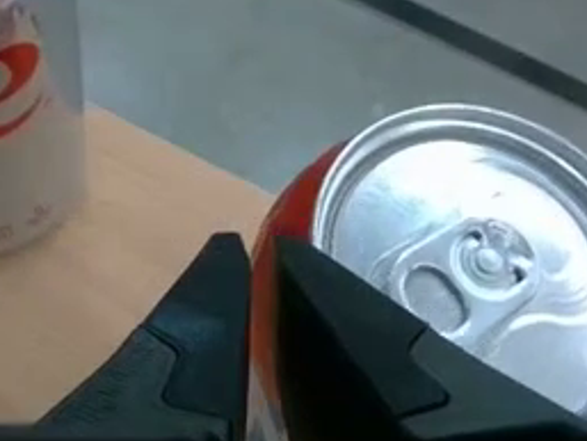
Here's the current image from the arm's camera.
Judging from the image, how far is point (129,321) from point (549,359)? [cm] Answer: 13.5 cm
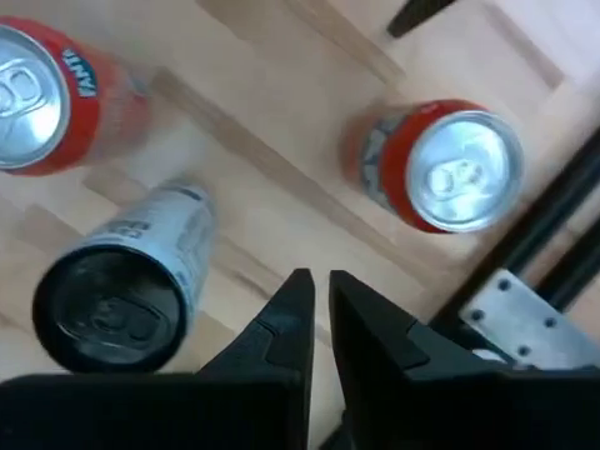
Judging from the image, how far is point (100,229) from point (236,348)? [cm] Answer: 11.4 cm
